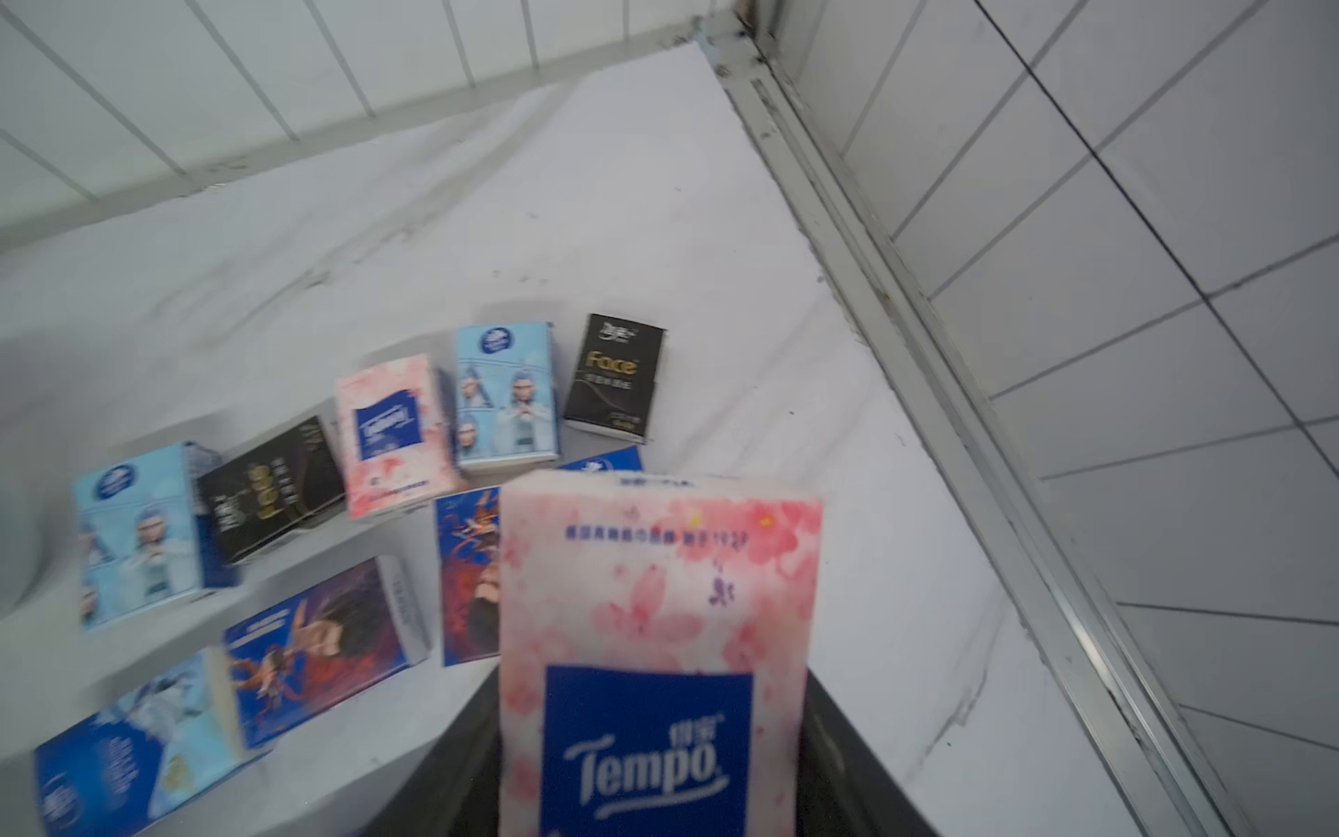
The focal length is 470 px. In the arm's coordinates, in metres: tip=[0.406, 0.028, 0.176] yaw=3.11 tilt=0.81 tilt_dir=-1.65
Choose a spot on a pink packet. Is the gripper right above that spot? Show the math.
Pink packet: pixel (657, 573)
Where the gripper would land: (655, 686)
Offset right in the image: about -0.002 m
Offset up in the image: about 0.018 m
Image right, in the arm's axes = (cos(yaw), sin(yaw)) = (cos(3.11), sin(3.11)) = (-1.000, 0.032)
Image up, in the arm's axes = (-sin(yaw), cos(yaw)) = (-0.032, -1.000)
Move = offset right * image right + offset up * image up = -0.002 * (-1.000, 0.032) + 0.018 * (-0.032, -1.000) = (0.001, -0.018) m
Goal = tip + move = (0.406, 0.028) + (0.001, -0.018) = (0.407, 0.010) m
Length of the move = sqrt(0.001^2 + (-0.018)^2) = 0.018 m
Lined up (within 0.02 m)? 0.018 < 0.02, so yes
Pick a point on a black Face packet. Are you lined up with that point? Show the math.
Black Face packet: pixel (611, 393)
Where the gripper would land: (655, 686)
Offset right in the image: about -0.020 m
Offset up in the image: about 0.115 m
Image right, in the arm's axes = (cos(yaw), sin(yaw)) = (cos(3.11), sin(3.11)) = (-1.000, 0.032)
Image up, in the arm's axes = (-sin(yaw), cos(yaw)) = (-0.032, -1.000)
Move = offset right * image right + offset up * image up = -0.020 * (-1.000, 0.032) + 0.115 * (-0.032, -1.000) = (0.016, -0.116) m
Goal = tip + move = (0.406, 0.028) + (0.016, -0.116) = (0.422, -0.088) m
Length of the move = sqrt(0.016^2 + (-0.116)^2) = 0.117 m
Lined up (within 0.02 m)? 0.117 >= 0.02, so no
